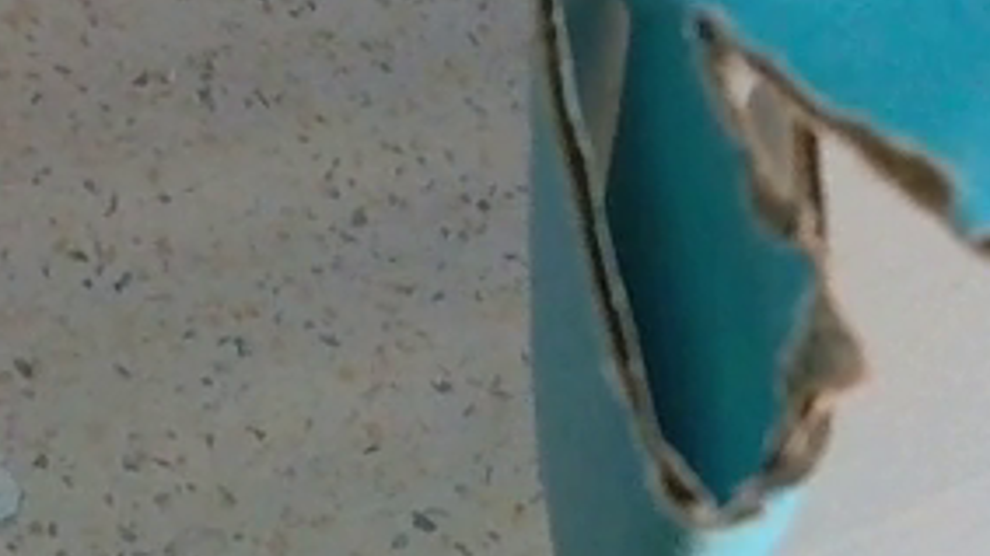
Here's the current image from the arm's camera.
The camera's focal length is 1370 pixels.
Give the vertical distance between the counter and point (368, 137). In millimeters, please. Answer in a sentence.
Relative to the counter, the height of point (368, 137) is 0 mm.
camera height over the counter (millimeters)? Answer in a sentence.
The camera is 213 mm above the counter.
